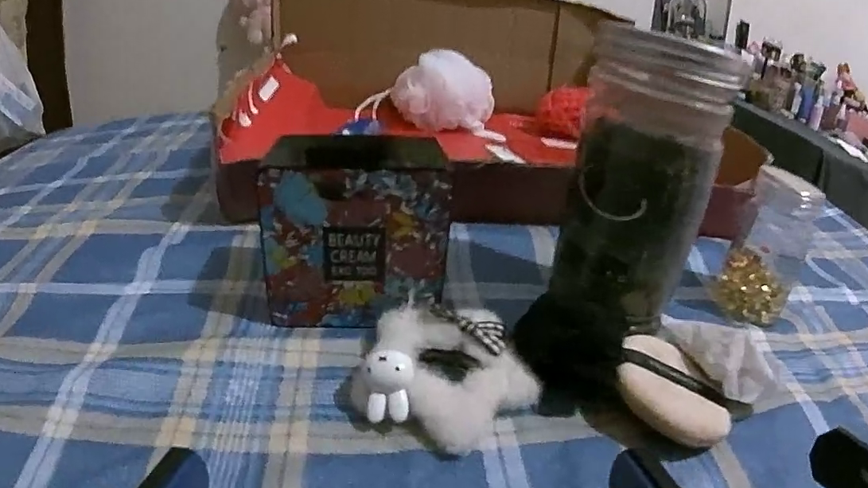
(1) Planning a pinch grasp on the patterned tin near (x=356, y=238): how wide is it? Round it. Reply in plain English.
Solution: It's about 7 centimeters across.
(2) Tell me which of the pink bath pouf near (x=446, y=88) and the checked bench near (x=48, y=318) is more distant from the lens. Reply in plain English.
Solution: It's the pink bath pouf.
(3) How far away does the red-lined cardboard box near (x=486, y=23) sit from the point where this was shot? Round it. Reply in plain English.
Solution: 42 centimeters, roughly.
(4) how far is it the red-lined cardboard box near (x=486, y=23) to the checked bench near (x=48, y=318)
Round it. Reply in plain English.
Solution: approx 45 centimeters
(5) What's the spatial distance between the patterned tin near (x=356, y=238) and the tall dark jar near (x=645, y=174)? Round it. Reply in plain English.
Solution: Somewhere around 10 centimeters.
